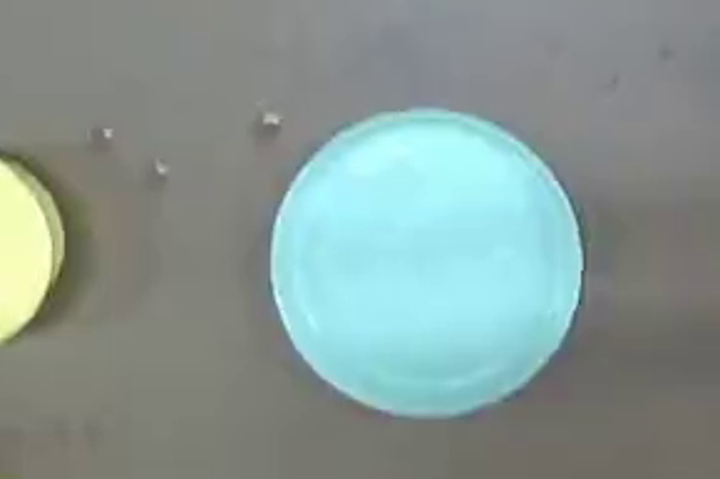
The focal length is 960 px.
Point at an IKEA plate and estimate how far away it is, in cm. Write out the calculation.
Position in the image: (425, 261)
Endpoints: (271, 264), (582, 264)
Size in the image = 582 - 271 = 311 px
Physical size ~ 18.5 cm
Depth = focal length * physical size / size in the image = 960 * 18.5 / 311 = 57.1 cm
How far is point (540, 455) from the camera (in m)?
0.609
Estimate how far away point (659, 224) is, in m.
0.585
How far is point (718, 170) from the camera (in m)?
0.580
